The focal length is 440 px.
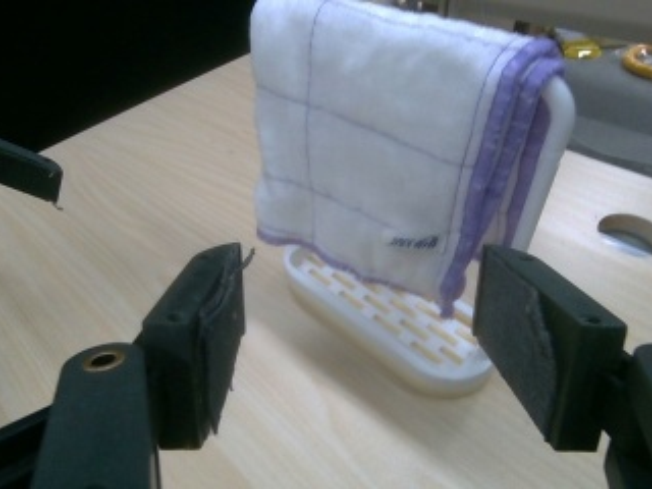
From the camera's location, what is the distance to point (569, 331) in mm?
71

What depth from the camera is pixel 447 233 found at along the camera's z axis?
191 mm

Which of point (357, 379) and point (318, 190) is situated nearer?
point (318, 190)

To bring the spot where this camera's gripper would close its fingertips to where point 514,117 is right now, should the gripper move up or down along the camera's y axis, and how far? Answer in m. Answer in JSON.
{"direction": "up", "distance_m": 0.051}

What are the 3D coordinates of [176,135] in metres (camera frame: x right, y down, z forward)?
(-0.172, -0.125, 0.506)

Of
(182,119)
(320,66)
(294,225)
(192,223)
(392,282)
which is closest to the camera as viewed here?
(320,66)

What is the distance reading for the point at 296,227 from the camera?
0.244 m

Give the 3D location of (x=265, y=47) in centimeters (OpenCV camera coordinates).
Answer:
(-2.8, -9.1, 20.4)

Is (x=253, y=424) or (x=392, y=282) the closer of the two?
(x=392, y=282)

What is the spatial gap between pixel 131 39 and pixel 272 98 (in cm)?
77.5

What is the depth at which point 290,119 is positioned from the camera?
212 mm

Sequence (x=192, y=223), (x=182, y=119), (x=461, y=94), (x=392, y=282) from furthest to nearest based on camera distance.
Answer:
(x=182, y=119)
(x=192, y=223)
(x=392, y=282)
(x=461, y=94)

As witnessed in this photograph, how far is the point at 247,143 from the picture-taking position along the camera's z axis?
0.482 metres

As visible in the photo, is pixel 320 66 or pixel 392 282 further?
pixel 392 282

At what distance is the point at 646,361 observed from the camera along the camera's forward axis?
6.5cm

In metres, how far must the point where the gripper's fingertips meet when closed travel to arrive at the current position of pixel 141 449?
0.071

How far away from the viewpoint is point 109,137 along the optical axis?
0.514 metres

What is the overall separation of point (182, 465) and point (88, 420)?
234 mm

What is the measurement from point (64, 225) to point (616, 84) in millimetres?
1992

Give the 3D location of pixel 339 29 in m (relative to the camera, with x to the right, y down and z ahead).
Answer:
(0.005, -0.089, 0.182)

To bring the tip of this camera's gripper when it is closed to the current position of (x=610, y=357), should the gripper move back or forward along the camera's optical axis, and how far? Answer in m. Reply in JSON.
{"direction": "back", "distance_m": 0.043}

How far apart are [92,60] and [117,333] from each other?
2.201 feet

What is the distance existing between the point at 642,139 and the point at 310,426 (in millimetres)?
1670

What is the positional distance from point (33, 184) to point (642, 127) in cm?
182.1

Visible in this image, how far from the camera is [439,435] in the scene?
0.257 metres

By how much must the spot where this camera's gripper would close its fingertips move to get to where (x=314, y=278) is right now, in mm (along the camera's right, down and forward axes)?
(-15, 18, 216)

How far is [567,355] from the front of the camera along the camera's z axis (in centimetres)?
7.2
